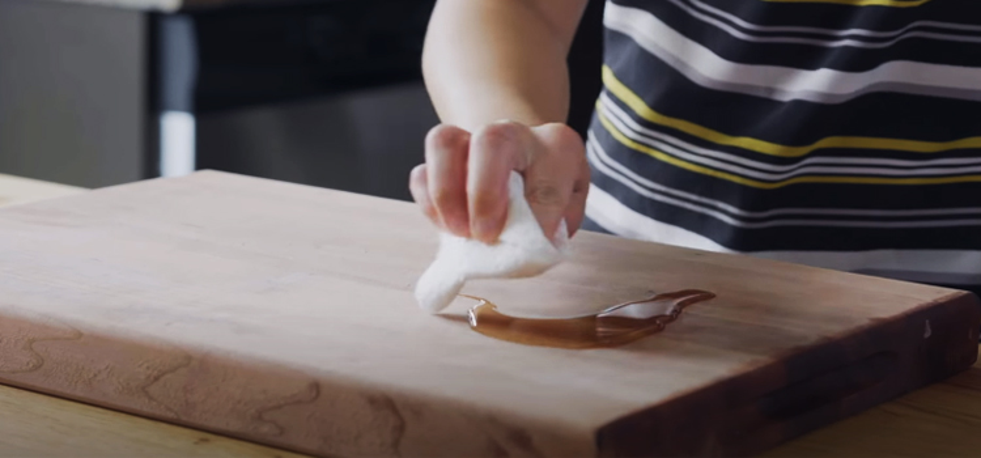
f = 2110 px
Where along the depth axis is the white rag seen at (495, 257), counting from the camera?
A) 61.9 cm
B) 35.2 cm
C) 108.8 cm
C) 108.8 cm
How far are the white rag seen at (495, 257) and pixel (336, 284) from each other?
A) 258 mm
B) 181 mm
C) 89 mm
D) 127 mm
D) 127 mm
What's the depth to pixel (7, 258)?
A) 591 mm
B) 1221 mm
B) 1221 mm
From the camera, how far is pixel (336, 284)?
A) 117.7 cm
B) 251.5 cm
A) 117.7 cm
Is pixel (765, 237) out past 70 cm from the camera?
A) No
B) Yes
B) Yes
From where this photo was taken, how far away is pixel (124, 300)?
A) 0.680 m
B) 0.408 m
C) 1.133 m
C) 1.133 m
